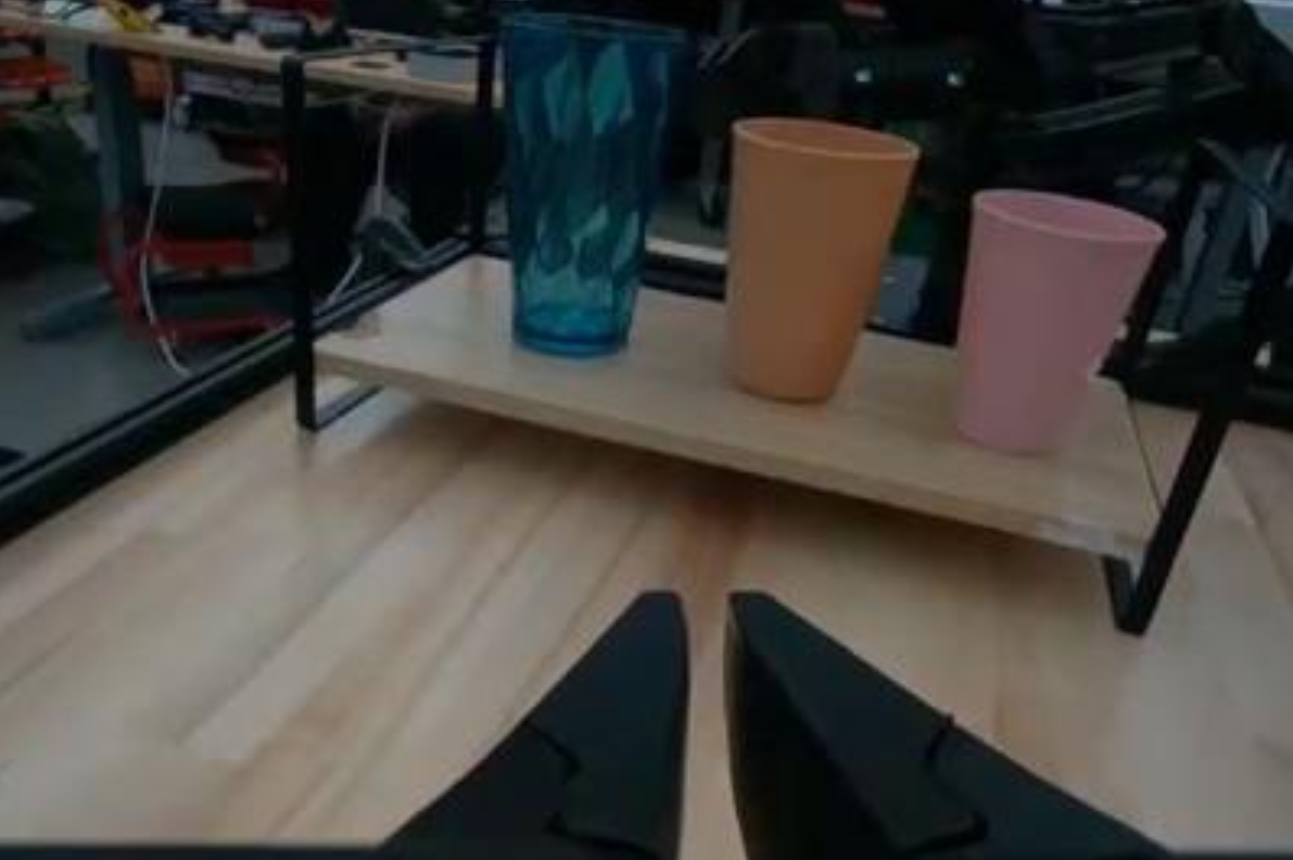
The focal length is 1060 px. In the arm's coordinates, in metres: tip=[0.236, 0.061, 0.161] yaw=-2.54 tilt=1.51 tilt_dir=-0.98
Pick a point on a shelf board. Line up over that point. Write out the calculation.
Shelf board: pixel (867, 444)
Spot straight below the gripper: below the image
Error right in the image ≈ 0.113 m
Error up in the image ≈ 0.357 m
Image right, in the arm's axes = (cos(yaw), sin(yaw)) = (cos(-2.54), sin(-2.54)) = (-0.824, -0.566)
Image up, in the arm's axes = (-sin(yaw), cos(yaw)) = (0.566, -0.824)
Move = error right × image right + error up × image up = 0.113 × (-0.824, -0.566) + 0.357 × (0.566, -0.824) = (0.109, -0.358) m
New position = tip + move = (0.236, 0.061) + (0.109, -0.358) = (0.345, -0.297) m
Length of the move = √(0.109² + (-0.358)²) = 0.374 m
Lined up before moving (within 0.02 m)? 0.374 ≥ 0.02, so no
